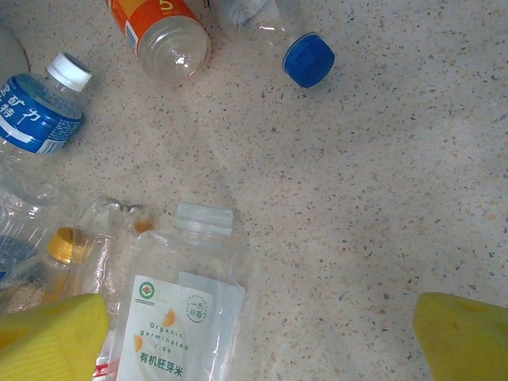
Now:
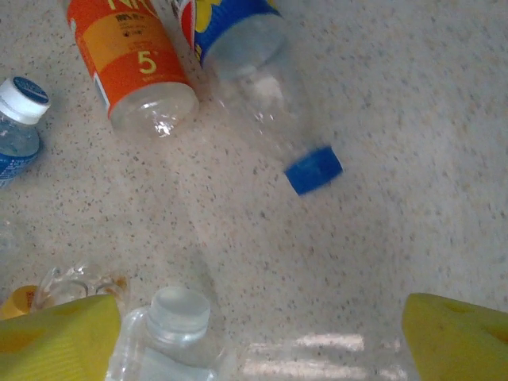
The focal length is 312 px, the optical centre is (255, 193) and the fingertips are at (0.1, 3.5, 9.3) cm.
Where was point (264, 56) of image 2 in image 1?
out of view
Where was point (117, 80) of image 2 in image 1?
[143, 18]
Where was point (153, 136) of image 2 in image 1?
[175, 87]
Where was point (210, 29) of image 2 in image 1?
out of view
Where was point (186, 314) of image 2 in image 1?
[210, 208]
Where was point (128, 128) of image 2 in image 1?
[153, 70]
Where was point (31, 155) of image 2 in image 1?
[75, 119]
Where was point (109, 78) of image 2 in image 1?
[137, 18]
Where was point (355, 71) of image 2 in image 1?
out of view
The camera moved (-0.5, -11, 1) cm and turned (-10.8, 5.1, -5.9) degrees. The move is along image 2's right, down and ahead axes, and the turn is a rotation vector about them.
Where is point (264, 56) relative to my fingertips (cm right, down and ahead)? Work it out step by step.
In image 1: out of view, so can't triangulate
Depth by eye: about 16.3 cm
Right of the camera = (x - centre x) * depth / focal length = (264 - 255) * 16.3 / 312 = 0.5 cm
Down from the camera = (y - centre y) * depth / focal length = (56 - 193) * 16.3 / 312 = -7.2 cm
From the fingertips = (right, down, depth) - fingertips = (0.5, -7.2, 16.3) - (0.1, 3.5, 9.3) = (0.4, -10.7, 7.0) cm
Between the fingers? no
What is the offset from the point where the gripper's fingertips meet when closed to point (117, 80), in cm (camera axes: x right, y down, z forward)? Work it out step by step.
In image 1: (143, 18)
Lens distortion: small
Without the rotation = (143, 18) rotated by (10.8, -5.1, 5.9) degrees = (117, -94)
Parallax in y = -94 - 80 = -174 px
Pixels from centre = -94 - 193 = -287 px
Depth = (focal length * move down - pixels from centre * move ahead) / parallax = (312 * (-11) - (-287) * 1) / (-174) = (-3432 - (-287)) / (-174) = -3145 / (-174) = 18.1 cm
Right of the camera: about -8.1 cm
Down from the camera: about -6.6 cm
From the fingertips = (right, down, depth) - fingertips = (-8.1, -6.6, 18.1) - (0.1, 3.5, 9.3) = (-8.2, -10.1, 8.8) cm
Between the fingers? no
